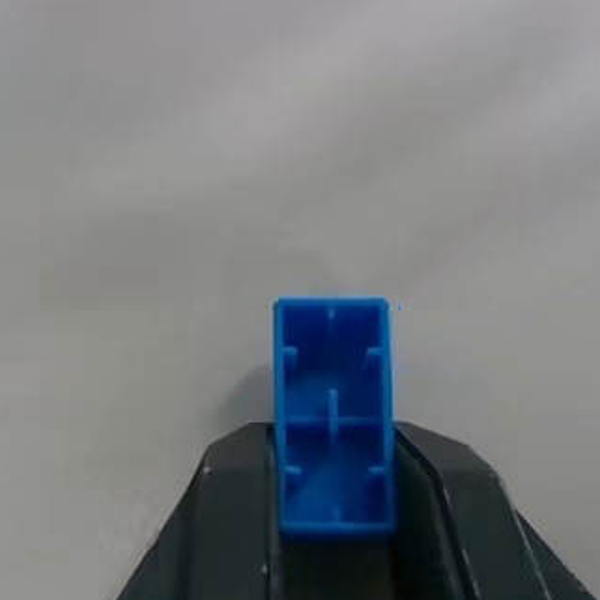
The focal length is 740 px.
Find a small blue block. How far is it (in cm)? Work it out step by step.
Position in the image: (335, 417)
Endpoints: (275, 418), (390, 416)
Size in the image = sqrt((390 - 275)^2 + (418 - 416)^2) = 115 px
Actual size: about 1.5 cm
Depth = focal length * actual size / size in the image = 740 * 1.5 / 115 = 9.7 cm
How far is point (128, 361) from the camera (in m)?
0.113
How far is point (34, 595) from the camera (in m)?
0.102
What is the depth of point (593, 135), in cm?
12.8
